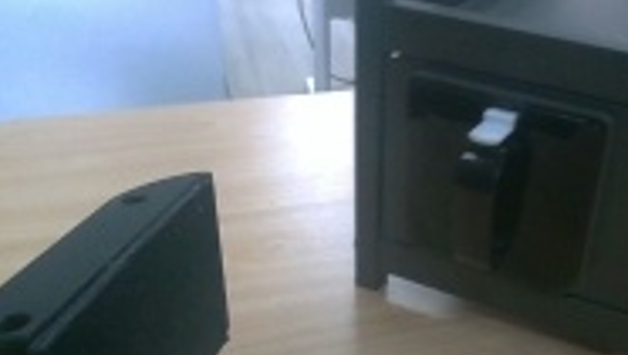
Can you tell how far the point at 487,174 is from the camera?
201 mm

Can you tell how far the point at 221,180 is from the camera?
367 mm

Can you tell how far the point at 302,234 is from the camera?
317 mm

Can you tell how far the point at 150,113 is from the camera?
446 mm

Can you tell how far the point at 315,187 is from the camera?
352 mm

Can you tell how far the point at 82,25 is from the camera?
1848 mm

